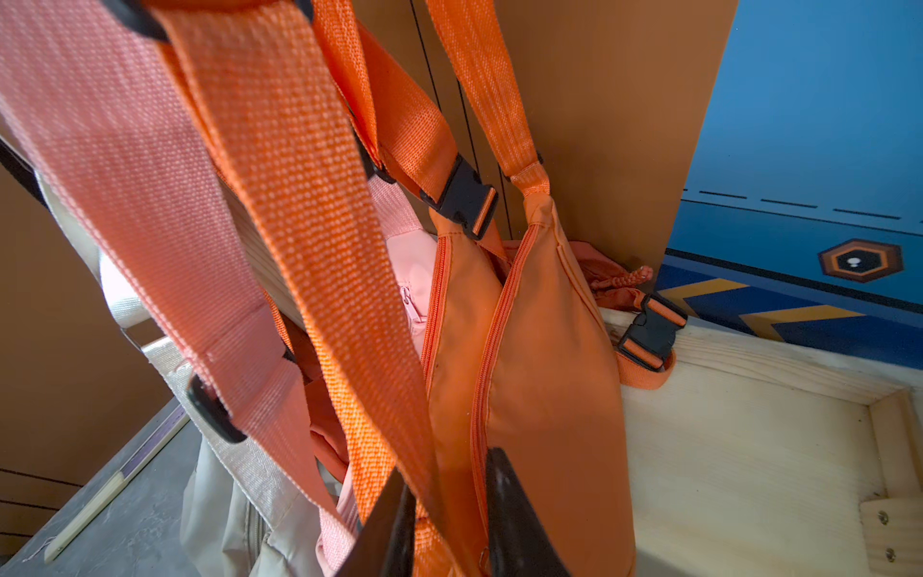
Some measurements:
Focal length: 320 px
sideways offset of the black buckle from fingertips: 8 millimetres to the right
the black buckle up/down from approach axis (gripper frame): 32 millimetres up
